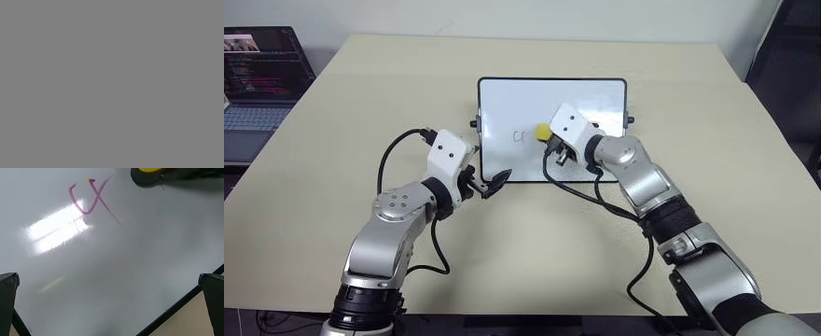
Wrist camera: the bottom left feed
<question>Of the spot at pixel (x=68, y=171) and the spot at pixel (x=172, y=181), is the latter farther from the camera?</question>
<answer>Yes.</answer>
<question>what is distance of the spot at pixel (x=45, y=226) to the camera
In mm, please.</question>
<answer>The estimated depth of the spot at pixel (x=45, y=226) from the camera is 154 mm.</answer>
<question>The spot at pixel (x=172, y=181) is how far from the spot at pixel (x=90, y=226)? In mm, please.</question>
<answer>The spot at pixel (x=172, y=181) lies at a distance from the spot at pixel (x=90, y=226) of about 68 mm.</answer>
